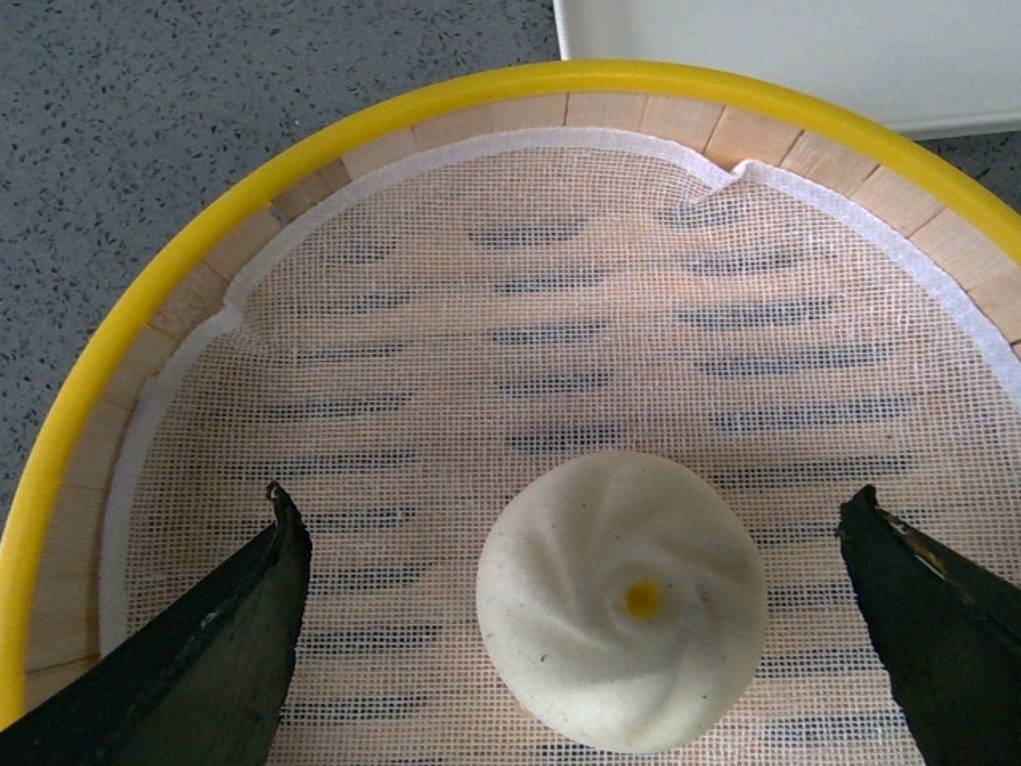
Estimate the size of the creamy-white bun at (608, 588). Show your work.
True size ≈ 5.3 cm
Edge pixels: (516, 496), (728, 708)
Size in pixels = √((728 − 516)² + (708 − 496)²) = 300 px
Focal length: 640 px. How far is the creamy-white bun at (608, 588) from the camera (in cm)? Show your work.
Depth = focal length × true size / size in pixels = 640 × 5.3 / 300 = 11.3 cm
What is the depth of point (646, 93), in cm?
13.7
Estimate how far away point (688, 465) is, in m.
0.15
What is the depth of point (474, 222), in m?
0.16
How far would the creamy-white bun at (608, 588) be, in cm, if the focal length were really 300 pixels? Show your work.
Depth = focal length × true size / size in pixels = 300 × 5.3 / 300 = 5.3 cm
